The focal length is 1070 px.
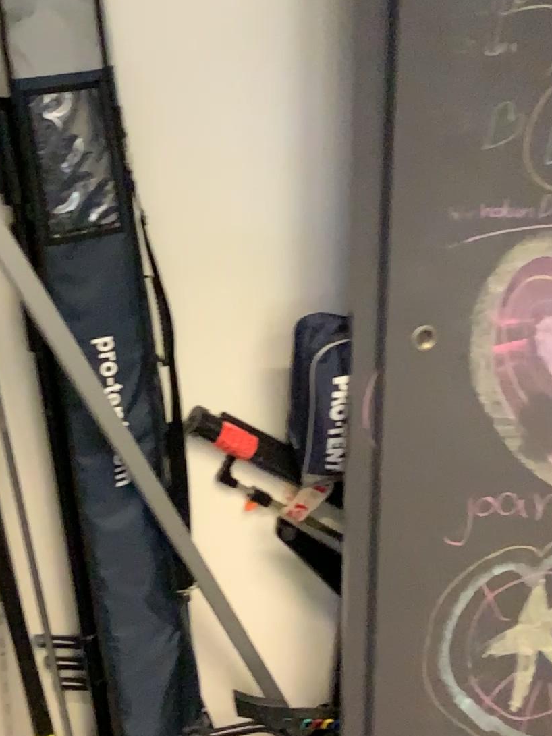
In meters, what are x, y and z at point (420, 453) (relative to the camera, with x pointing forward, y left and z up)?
(1.96, -0.26, -0.15)

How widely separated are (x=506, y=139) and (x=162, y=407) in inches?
30.8

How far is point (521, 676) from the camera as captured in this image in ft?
7.23

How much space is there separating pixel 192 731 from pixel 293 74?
130 cm

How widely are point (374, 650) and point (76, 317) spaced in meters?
0.87

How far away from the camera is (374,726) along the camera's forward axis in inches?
83.7

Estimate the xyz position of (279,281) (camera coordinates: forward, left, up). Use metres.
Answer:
(2.09, -0.01, 0.17)

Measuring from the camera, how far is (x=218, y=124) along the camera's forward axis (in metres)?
1.95

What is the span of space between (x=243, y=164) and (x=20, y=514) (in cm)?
78

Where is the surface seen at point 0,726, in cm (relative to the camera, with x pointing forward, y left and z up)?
(207, 53, -69)

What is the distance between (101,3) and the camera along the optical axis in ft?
5.87

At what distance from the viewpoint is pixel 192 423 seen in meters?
2.10

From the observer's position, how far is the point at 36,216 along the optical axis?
5.70ft

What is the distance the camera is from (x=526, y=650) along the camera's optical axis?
2.19 m

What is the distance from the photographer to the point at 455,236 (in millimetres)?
1849

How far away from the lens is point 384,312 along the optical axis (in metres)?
1.85

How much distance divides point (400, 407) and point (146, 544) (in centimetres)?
52
